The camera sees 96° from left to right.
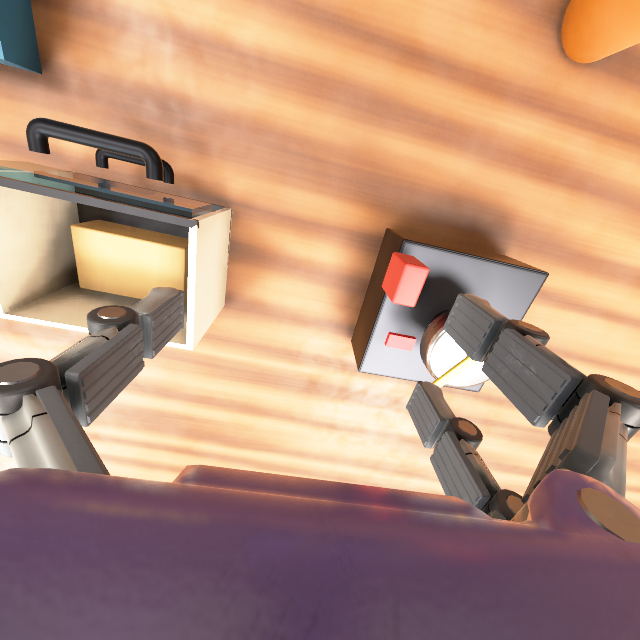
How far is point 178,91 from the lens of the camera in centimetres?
22.5

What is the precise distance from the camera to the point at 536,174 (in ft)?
0.84

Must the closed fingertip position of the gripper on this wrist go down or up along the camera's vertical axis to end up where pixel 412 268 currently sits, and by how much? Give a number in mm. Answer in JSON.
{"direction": "up", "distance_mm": 41}

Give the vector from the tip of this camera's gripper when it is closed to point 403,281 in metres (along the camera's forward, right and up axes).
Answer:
(0.047, 0.060, 0.033)

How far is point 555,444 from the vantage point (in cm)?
6.9

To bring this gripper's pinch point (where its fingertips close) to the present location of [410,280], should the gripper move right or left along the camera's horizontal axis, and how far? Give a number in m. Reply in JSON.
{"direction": "right", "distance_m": 0.065}

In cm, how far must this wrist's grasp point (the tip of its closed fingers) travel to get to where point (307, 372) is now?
21.0

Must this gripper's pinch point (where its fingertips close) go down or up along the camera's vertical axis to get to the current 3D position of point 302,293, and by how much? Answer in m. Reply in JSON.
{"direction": "up", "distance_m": 0.035}

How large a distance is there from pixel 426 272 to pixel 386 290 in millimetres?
34

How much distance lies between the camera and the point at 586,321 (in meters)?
0.33

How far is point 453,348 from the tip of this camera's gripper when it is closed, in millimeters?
123

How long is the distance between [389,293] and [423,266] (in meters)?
0.03

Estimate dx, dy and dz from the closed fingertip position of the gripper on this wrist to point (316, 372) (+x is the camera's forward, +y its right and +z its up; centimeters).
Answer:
(20.1, -0.1, -5.8)

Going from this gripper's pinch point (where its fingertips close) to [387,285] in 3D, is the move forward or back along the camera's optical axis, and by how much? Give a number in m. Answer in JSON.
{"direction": "forward", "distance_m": 0.069}

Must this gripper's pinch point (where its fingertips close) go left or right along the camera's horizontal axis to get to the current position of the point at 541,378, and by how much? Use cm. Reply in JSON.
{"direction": "right", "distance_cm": 7.3}

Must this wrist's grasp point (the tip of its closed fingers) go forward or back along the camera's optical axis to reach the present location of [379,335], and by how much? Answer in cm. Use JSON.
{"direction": "forward", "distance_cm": 11.1}

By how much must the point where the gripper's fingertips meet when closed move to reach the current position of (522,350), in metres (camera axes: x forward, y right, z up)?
(-0.051, 0.072, -0.004)

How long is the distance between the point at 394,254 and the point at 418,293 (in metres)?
0.04

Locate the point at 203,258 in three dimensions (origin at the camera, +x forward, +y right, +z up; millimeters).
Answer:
(209, -86, 45)

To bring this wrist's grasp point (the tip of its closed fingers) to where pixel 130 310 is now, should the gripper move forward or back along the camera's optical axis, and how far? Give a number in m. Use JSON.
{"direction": "back", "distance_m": 0.040}
